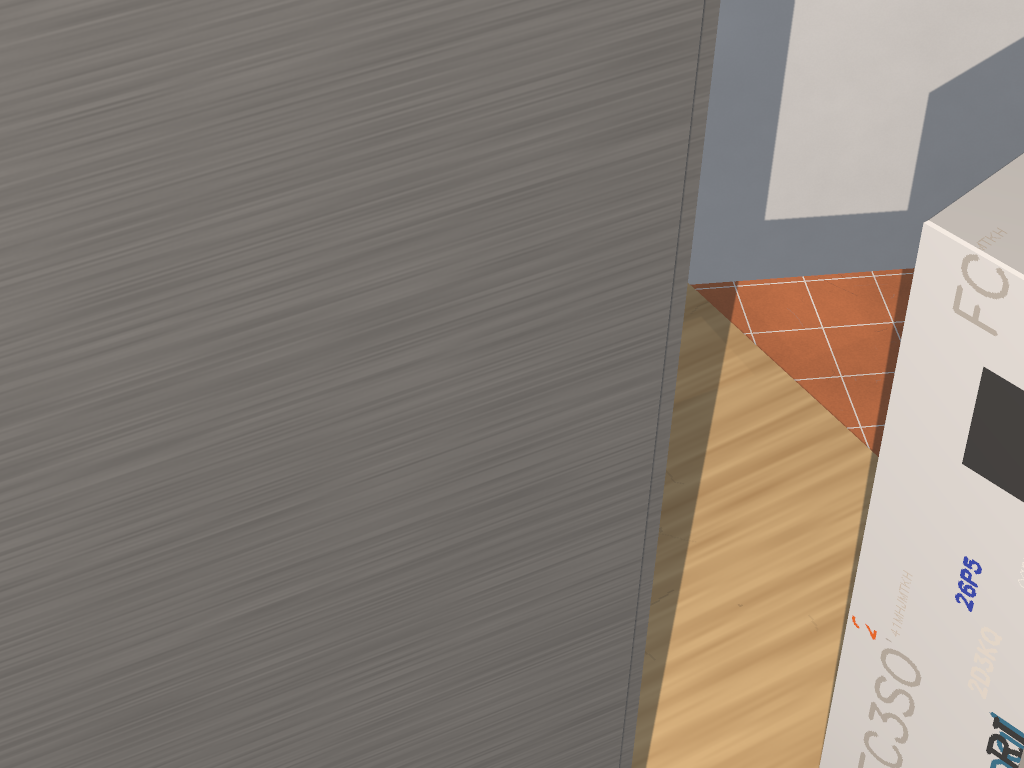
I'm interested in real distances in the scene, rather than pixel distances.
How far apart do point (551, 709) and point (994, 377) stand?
13.6cm

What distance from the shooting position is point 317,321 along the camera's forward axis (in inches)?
19.84

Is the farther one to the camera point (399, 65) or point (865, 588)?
point (865, 588)

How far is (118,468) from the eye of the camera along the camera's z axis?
1.645 ft

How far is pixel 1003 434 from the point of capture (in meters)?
0.650

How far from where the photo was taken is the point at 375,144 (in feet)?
1.584

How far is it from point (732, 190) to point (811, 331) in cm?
28.8

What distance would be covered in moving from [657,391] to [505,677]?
0.274 feet

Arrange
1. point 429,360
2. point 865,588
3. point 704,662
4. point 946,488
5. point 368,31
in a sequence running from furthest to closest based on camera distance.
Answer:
point 704,662 > point 865,588 > point 946,488 > point 429,360 > point 368,31

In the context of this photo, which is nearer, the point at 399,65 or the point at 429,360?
the point at 399,65

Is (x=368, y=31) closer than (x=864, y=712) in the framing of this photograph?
Yes

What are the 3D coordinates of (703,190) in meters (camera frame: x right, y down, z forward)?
(0.089, -0.090, 1.208)

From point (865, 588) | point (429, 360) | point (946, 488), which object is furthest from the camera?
point (865, 588)

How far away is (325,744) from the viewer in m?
0.589

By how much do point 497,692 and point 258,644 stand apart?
3.01 inches

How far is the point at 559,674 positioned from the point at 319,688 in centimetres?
6.9

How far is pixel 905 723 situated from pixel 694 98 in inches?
10.61

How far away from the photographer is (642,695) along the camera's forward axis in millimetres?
799

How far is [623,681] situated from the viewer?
0.634 m

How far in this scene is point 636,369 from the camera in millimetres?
562

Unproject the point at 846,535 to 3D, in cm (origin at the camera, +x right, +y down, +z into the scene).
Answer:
(11.0, 5.0, 85.5)

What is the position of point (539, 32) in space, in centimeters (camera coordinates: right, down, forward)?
(0.5, -6.5, 48.6)

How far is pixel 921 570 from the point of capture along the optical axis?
0.697 metres
